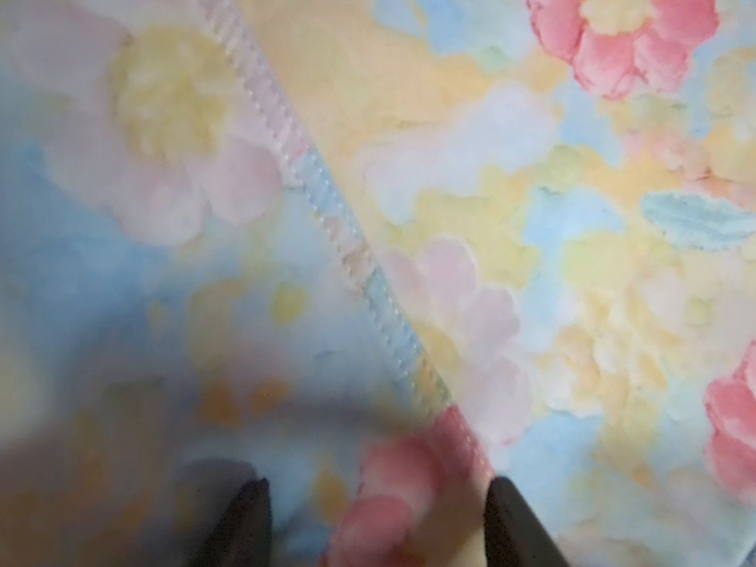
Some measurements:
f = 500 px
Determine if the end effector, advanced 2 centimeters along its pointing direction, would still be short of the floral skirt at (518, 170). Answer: yes
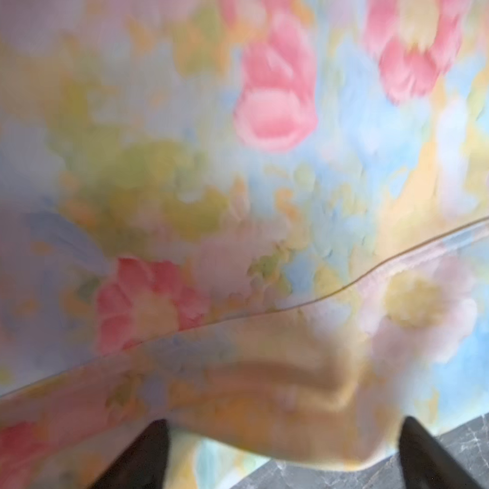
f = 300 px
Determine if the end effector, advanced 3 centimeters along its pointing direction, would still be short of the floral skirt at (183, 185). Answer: yes
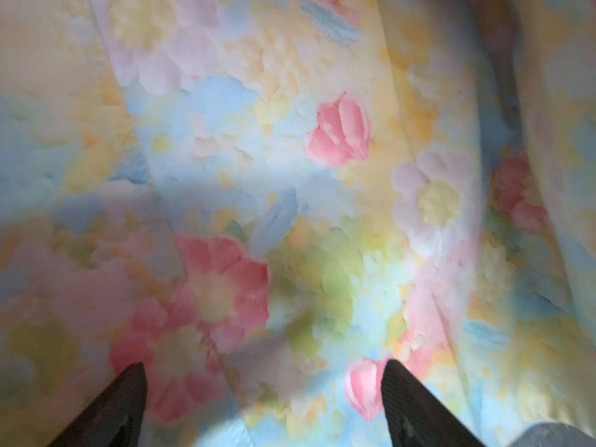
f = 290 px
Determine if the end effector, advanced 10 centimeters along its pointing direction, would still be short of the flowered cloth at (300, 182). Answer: no
